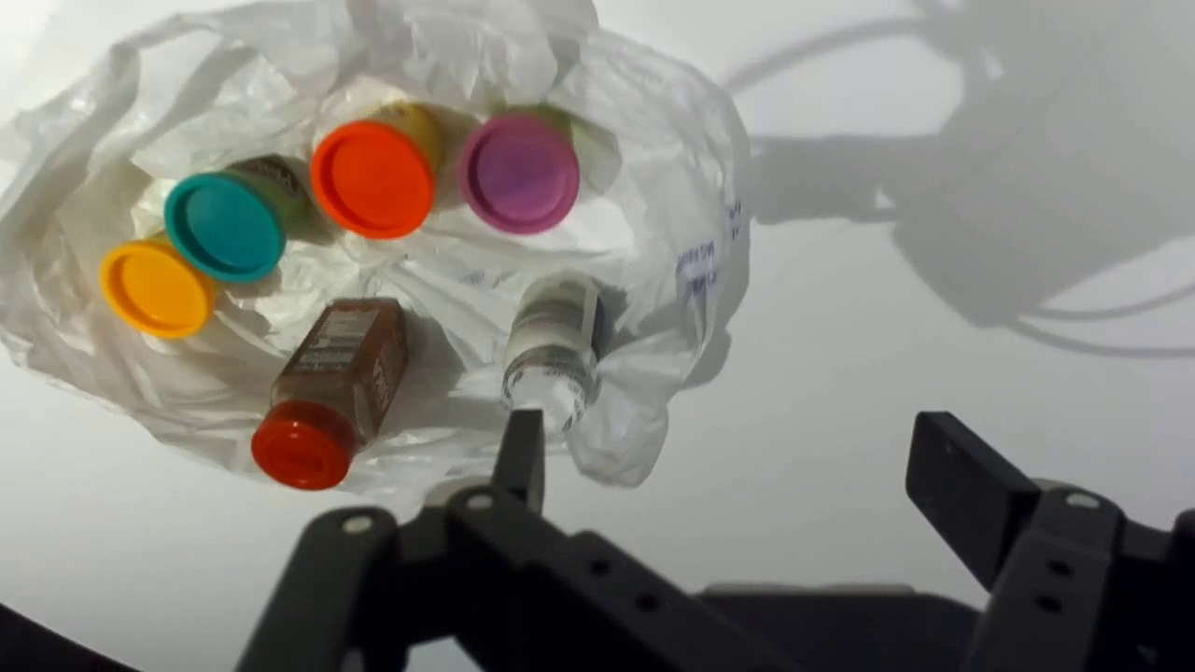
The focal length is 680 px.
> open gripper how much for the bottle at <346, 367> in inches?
2.1in
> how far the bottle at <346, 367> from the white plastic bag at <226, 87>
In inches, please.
5.3in
